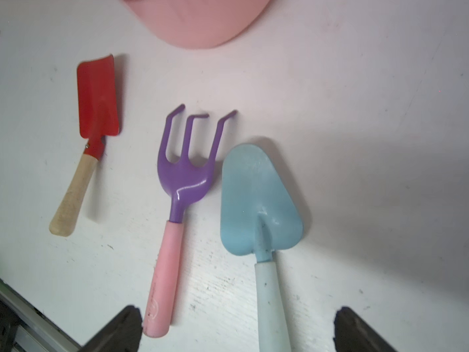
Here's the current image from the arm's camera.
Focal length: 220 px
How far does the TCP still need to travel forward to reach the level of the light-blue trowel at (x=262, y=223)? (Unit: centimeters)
9.9 centimeters
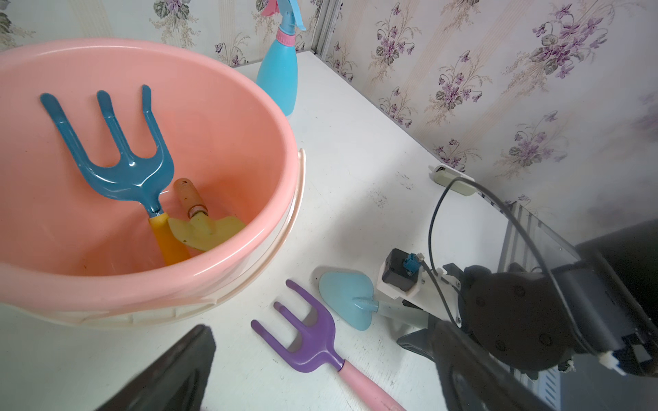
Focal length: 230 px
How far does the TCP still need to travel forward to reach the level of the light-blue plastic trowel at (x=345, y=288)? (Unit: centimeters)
18.5 centimeters
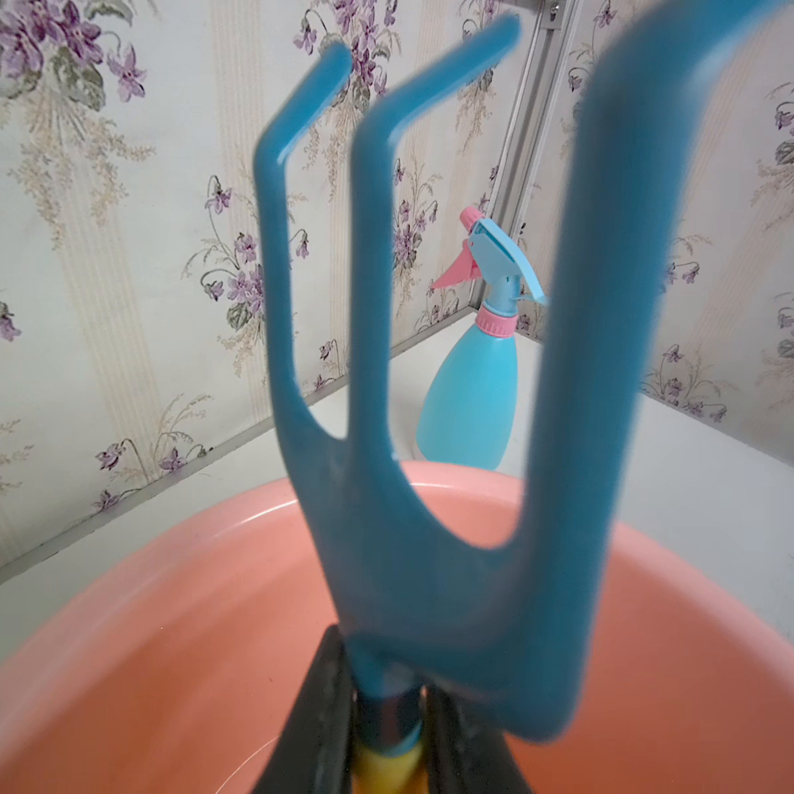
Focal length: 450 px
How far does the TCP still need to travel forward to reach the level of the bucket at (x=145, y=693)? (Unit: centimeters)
0.7 centimeters
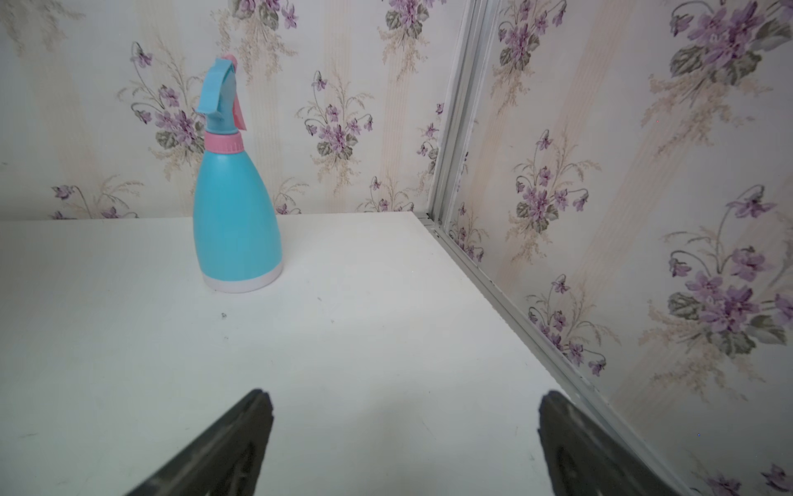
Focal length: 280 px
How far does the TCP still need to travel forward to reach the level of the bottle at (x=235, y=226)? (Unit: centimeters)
19.7 centimeters
